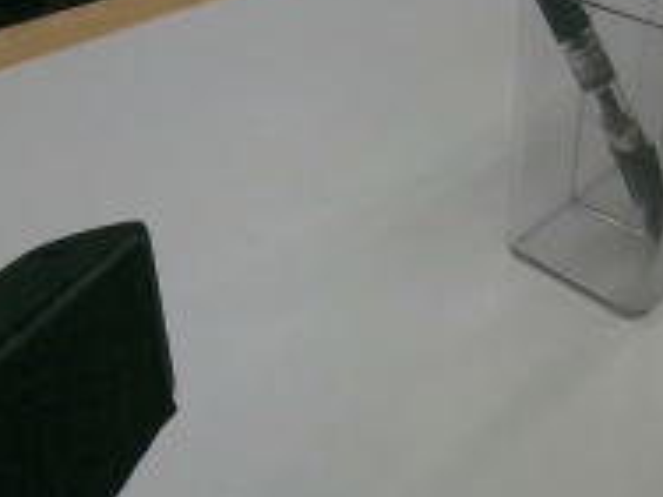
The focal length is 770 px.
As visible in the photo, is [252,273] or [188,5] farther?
[188,5]

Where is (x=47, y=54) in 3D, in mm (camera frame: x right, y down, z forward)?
(-145, -101, 445)

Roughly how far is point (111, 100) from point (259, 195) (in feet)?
0.385

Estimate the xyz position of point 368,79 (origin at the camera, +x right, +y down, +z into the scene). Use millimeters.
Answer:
(20, -86, 399)

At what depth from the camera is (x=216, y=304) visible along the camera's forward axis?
0.278 meters

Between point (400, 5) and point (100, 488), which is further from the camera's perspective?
point (400, 5)

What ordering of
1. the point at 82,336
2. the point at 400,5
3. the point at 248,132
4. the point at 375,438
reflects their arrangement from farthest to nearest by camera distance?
the point at 400,5
the point at 248,132
the point at 375,438
the point at 82,336

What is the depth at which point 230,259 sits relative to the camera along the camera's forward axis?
29.7 centimetres

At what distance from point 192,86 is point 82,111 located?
2.03 inches

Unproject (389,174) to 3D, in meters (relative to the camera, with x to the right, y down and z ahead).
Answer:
(0.026, -0.031, 0.331)

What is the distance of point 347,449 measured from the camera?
0.223m

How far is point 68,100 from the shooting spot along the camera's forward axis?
15.95 inches

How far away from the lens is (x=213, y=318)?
27.3 cm

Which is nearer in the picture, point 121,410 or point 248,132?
point 121,410

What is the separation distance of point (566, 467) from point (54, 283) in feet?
0.559

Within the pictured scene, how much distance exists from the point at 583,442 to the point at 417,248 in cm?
10.4

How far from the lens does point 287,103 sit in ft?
1.266

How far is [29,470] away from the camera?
68mm

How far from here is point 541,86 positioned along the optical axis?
23.0 cm

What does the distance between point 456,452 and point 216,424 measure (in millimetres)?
72

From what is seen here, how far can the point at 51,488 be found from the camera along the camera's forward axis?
2.76 inches

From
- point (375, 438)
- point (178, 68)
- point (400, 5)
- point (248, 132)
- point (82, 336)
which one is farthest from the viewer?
point (400, 5)
